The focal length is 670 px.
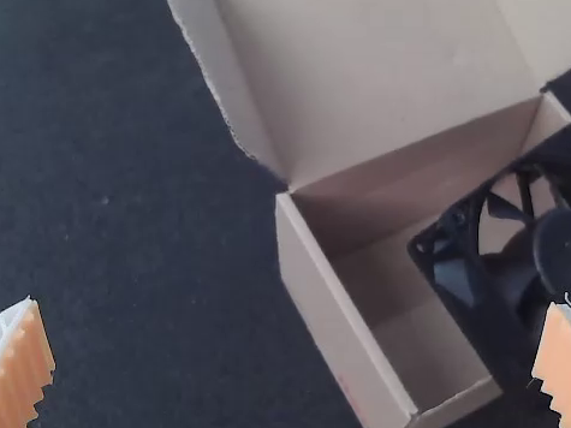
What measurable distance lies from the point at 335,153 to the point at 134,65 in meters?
0.237

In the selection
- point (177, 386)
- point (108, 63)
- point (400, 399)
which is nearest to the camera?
point (400, 399)

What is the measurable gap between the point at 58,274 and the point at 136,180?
0.084m

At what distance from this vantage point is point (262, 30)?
328 mm

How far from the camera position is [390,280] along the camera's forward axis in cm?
39.1

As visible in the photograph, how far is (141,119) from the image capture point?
46.4cm

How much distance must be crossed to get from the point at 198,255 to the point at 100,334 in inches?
3.10

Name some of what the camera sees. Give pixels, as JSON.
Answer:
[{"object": "fan", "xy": [539, 257]}]

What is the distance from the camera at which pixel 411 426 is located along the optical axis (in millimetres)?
268

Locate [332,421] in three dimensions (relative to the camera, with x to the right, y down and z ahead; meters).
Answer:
(0.025, 0.113, 0.345)

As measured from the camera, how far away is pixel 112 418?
34.5 cm

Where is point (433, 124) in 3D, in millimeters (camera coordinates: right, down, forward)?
(78, -47, 340)

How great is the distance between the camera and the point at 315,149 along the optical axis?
1.063 ft

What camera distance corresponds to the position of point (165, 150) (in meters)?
0.448

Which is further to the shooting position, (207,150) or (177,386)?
(207,150)

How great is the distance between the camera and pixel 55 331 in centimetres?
37.3

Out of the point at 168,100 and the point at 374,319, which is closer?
the point at 374,319

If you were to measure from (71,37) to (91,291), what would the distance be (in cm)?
24.1
